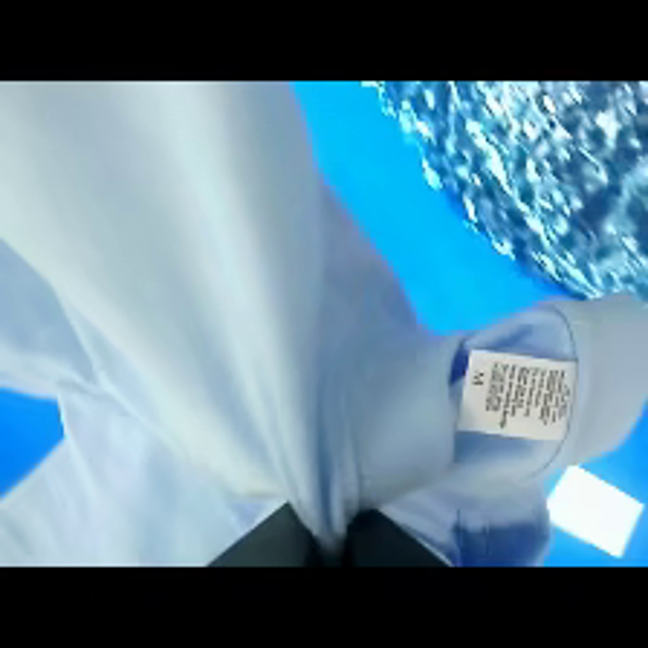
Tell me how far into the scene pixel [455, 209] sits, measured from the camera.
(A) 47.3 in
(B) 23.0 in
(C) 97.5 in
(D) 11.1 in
D
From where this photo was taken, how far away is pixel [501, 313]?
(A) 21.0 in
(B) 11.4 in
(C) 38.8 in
B
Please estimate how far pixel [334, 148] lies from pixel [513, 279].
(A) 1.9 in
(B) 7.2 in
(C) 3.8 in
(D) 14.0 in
C
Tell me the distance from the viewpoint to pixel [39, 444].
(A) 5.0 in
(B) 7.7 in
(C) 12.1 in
C
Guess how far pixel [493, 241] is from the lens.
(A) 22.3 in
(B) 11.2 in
B
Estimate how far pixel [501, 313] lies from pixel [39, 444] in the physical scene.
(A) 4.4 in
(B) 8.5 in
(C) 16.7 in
B
